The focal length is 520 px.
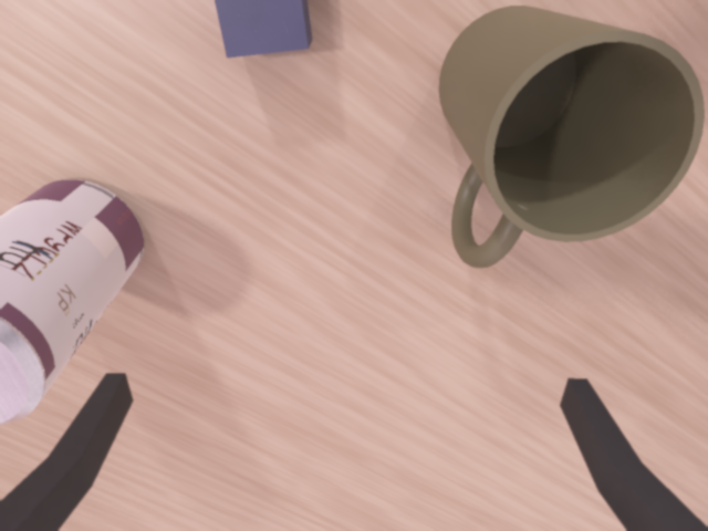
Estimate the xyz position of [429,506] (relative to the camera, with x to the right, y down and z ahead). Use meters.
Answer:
(0.062, 0.198, 0.430)

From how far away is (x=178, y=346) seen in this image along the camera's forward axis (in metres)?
0.347

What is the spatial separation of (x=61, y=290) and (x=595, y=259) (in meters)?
0.285

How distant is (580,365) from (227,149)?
0.267 m

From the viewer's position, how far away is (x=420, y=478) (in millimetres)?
413

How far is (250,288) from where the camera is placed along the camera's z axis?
324 millimetres

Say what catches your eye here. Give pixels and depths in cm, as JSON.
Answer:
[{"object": "mug", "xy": [565, 126], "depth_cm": 25.8}, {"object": "can", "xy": [58, 281], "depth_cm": 22.2}]

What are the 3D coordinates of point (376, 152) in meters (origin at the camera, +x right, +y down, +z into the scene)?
(0.012, -0.061, 0.281)

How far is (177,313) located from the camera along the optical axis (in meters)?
0.334

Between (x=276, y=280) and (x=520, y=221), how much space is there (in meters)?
0.175

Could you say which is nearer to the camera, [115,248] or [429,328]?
[115,248]

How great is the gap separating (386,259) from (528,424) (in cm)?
17.6

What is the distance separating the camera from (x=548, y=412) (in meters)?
0.377

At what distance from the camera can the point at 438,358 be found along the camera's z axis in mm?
353

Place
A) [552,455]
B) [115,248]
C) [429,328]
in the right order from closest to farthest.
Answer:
1. [115,248]
2. [429,328]
3. [552,455]

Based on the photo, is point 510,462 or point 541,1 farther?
point 510,462

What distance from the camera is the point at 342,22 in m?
0.249

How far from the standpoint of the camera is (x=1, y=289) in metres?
0.200
